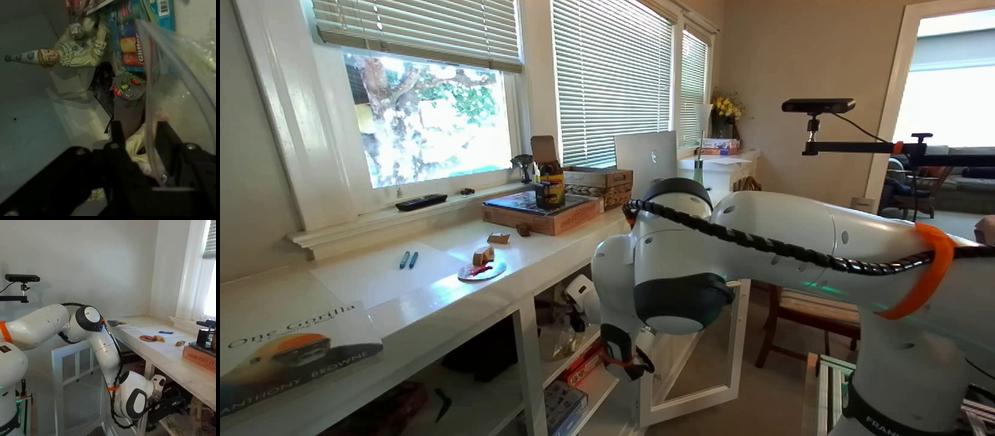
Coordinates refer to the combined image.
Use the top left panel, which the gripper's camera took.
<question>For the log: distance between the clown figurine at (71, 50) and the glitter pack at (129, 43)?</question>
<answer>106 mm</answer>
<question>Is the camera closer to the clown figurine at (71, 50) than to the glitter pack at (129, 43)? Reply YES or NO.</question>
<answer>NO</answer>
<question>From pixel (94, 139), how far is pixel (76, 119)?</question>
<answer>63 mm</answer>
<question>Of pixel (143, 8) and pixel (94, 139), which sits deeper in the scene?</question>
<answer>pixel (94, 139)</answer>
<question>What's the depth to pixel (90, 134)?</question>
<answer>541 mm</answer>
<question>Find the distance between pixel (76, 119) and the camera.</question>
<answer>542 mm</answer>
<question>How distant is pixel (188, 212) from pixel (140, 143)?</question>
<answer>255 mm</answer>
